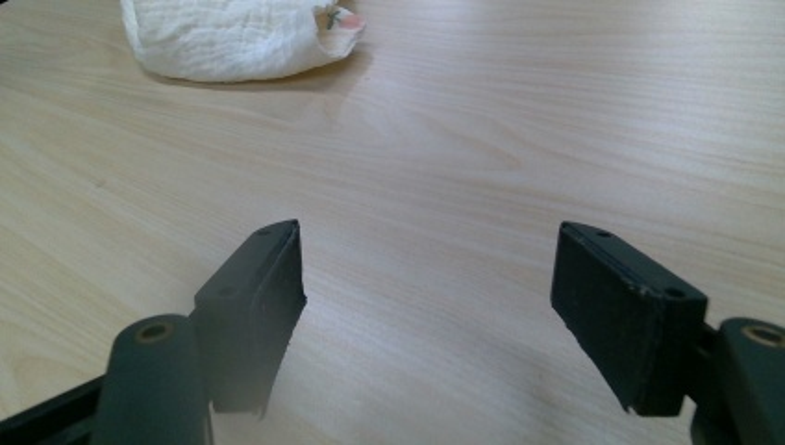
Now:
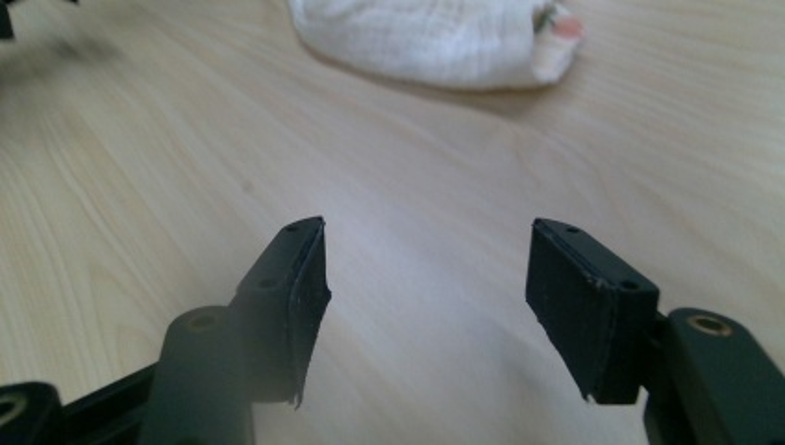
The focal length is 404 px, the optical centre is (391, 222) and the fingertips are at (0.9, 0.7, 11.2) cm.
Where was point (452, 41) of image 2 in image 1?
[265, 43]
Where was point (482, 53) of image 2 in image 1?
[285, 44]
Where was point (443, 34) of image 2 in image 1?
[257, 39]
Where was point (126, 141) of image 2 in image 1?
out of view
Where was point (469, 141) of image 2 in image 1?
[287, 110]
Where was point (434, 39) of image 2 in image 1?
[250, 44]
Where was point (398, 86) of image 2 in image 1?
[230, 86]
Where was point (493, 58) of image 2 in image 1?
[292, 45]
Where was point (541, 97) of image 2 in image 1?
[341, 73]
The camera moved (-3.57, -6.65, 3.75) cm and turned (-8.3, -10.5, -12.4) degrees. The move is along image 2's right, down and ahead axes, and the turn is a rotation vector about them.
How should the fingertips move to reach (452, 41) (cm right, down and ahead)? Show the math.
Same point in image 1: (265, 43)
Lens distortion: small
Without the rotation = (265, 43) rotated by (8.3, 10.5, 12.4) degrees = (385, -42)
Shift in y = -42 - 41 = -83 px
Pixels from centre = -42 - 222 = -264 px
Depth = (focal length * move down - pixels from centre * move ahead) / shift = (404 * (-6.65) - (-264) * 3.75) / (-83) = (-2686.6 - (-990)) / (-83) = -1696.6 / (-83) = 20.4 cm
Right of the camera = (x - centre x) * depth / focal length = (452 - 391) * 20.4 / 404 = 3.1 cm
Down from the camera = (y - centre y) * depth / focal length = (41 - 222) * 20.4 / 404 = -9.1 cm
Offset = (right, down, depth) - fingertips = (3.1, -9.1, 20.4) - (0.9, 0.7, 11.2) = (2.2, -9.8, 9.2) cm
Is that point where the fingertips would close? no
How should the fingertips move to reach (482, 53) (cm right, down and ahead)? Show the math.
Same point in image 1: (285, 44)
Lens distortion: small
Without the rotation = (285, 44) rotated by (8.3, 10.5, 12.4) degrees = (405, -38)
Shift in y = -38 - 53 = -91 px
Pixels from centre = -38 - 222 = -260 px
Depth = (focal length * move down - pixels from centre * move ahead) / shift = (404 * (-6.65) - (-260) * 3.75) / (-91) = (-2686.6 - (-975)) / (-91) = -1711.6 / (-91) = 18.8 cm
Right of the camera = (x - centre x) * depth / focal length = (482 - 391) * 18.8 / 404 = 4.2 cm
Down from the camera = (y - centre y) * depth / focal length = (53 - 222) * 18.8 / 404 = -7.9 cm
Offset = (right, down, depth) - fingertips = (4.2, -7.9, 18.8) - (0.9, 0.7, 11.2) = (3.3, -8.6, 7.6) cm
Is that point where the fingertips would close? no
